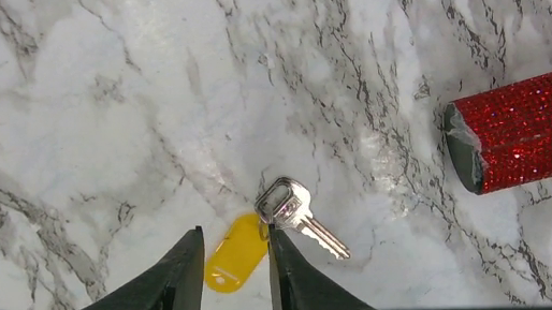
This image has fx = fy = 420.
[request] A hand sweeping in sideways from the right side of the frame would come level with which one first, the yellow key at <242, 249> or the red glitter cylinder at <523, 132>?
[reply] the red glitter cylinder
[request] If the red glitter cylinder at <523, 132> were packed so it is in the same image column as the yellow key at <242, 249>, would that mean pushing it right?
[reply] no
